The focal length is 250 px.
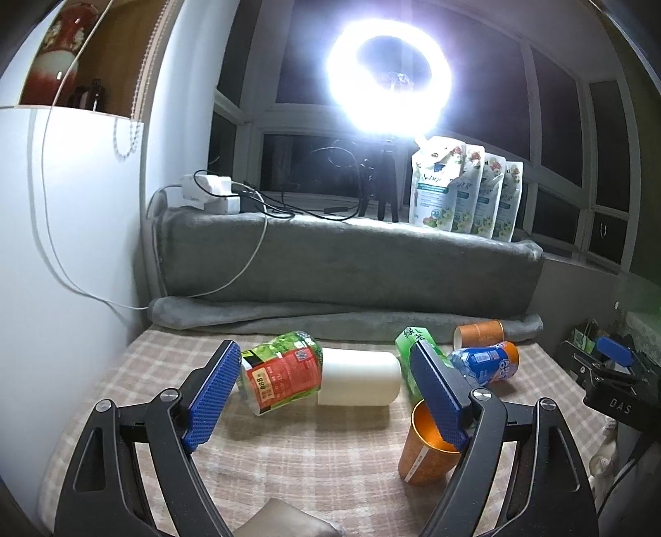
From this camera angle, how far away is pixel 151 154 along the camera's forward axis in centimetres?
37.6

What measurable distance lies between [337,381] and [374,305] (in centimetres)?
21.9

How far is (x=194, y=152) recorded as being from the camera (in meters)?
0.558

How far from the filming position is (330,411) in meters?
0.283

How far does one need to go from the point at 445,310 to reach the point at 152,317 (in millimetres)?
560

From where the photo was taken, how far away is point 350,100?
0.424 metres

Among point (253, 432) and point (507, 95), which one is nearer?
point (253, 432)

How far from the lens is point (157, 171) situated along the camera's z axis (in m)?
0.414

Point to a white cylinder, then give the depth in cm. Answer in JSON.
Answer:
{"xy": [357, 377], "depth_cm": 26.6}

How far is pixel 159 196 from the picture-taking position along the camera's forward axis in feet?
1.433

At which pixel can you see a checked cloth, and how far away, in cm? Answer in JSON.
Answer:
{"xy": [289, 463], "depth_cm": 20.4}

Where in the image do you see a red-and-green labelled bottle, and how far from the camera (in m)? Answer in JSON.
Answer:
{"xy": [281, 373], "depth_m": 0.251}

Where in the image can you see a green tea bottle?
(404, 353)

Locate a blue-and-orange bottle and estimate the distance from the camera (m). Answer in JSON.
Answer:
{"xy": [488, 364], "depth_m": 0.289}

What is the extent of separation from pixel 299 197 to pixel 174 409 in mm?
1178

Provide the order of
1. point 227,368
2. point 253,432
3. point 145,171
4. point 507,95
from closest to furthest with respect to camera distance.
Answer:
1. point 227,368
2. point 253,432
3. point 145,171
4. point 507,95

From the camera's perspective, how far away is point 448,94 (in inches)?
15.81

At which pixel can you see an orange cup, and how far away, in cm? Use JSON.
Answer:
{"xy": [422, 455], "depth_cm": 16.1}

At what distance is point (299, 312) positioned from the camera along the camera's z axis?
435mm

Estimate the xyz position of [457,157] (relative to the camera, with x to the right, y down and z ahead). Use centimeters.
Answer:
(29.1, -26.1, 46.4)

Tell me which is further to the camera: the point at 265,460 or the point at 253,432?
the point at 253,432

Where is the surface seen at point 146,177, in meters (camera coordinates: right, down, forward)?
(-0.352, -0.191, 0.380)

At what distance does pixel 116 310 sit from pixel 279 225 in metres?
0.343
